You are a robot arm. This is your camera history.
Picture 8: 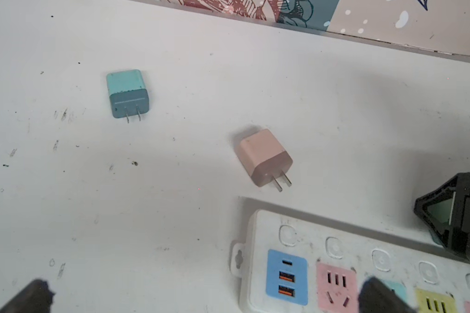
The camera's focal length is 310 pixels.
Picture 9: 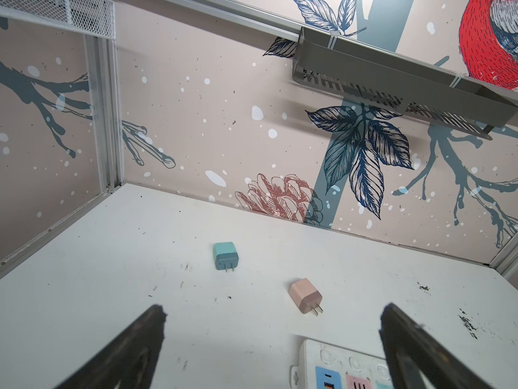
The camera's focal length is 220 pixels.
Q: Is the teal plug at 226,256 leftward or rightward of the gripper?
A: left
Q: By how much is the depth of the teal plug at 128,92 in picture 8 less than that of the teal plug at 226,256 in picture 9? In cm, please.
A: 6.9 centimeters
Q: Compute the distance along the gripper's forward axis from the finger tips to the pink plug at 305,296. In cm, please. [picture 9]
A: roughly 20.2 centimeters
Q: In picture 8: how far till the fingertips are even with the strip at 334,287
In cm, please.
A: roughly 10.7 centimeters
